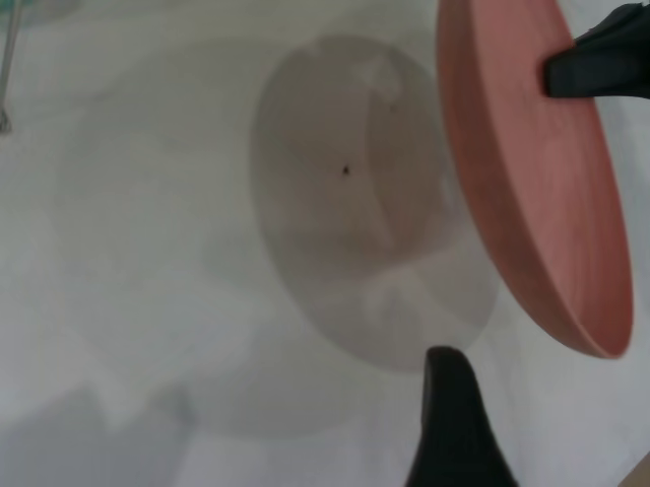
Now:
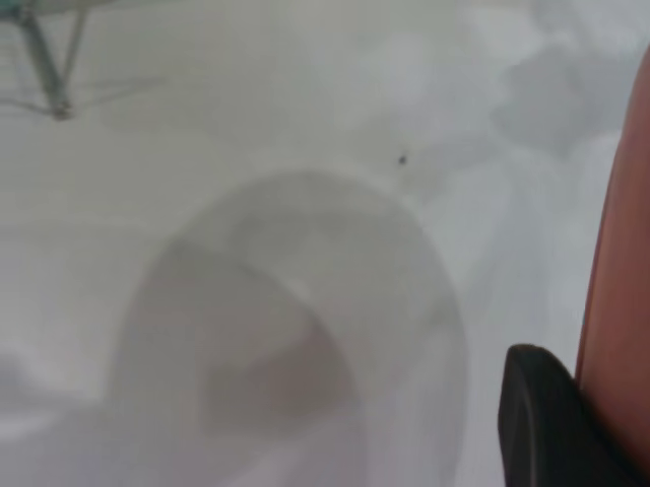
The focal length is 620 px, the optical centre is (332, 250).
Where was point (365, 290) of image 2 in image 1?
[312, 295]
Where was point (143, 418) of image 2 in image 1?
[89, 423]
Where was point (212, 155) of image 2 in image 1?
[158, 166]
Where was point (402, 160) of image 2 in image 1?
[349, 170]
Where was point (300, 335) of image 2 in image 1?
[247, 340]
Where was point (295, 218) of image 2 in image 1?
[242, 226]
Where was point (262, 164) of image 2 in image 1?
[209, 175]
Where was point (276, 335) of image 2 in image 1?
[224, 340]
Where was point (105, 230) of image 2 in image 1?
[49, 240]
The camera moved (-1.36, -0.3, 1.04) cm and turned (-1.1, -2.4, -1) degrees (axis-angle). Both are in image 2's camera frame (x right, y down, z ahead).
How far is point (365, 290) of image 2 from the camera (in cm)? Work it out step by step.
Same point in image 1: (312, 295)
Lens distortion: small
Without the rotation = (312, 295) rotated by (1.1, 2.4, 1) degrees = (337, 283)
Shift in x = 337 - 365 = -28 px
Pixels from centre = 337 - 332 = 5 px
Depth = (focal length * move right - pixels from centre * move ahead) / shift = (620 * (-1.36) - 5 * 1.04) / (-28) = (-843.2 - 5.2) / (-28) = -848.4 / (-28) = 30.3 cm
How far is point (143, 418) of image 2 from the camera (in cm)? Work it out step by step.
Same point in image 1: (89, 423)
Lens distortion: small
Without the rotation = (89, 423) rotated by (1.1, 2.4, 1) degrees = (117, 404)
Shift in x = 117 - 143 = -26 px
Pixels from centre = 117 - 332 = -215 px
Depth = (focal length * move right - pixels from centre * move ahead) / shift = (620 * (-1.36) - (-215) * 1.04) / (-26) = (-843.2 - (-223.6)) / (-26) = -619.6 / (-26) = 23.8 cm
